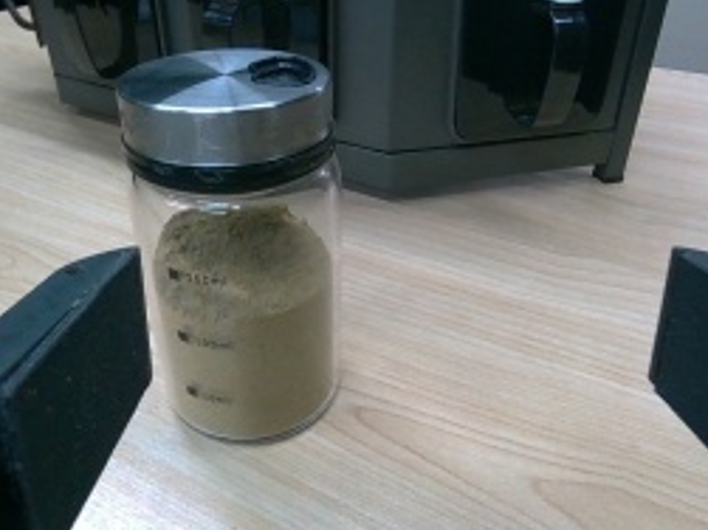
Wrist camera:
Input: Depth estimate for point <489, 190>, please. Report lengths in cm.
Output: ~35.1 cm
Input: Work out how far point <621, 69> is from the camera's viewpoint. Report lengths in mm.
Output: ~313 mm
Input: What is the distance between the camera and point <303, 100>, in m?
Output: ~0.151 m
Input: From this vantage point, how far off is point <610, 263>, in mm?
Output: ~288 mm
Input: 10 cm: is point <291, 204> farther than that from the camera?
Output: yes
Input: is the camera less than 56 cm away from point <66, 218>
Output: yes
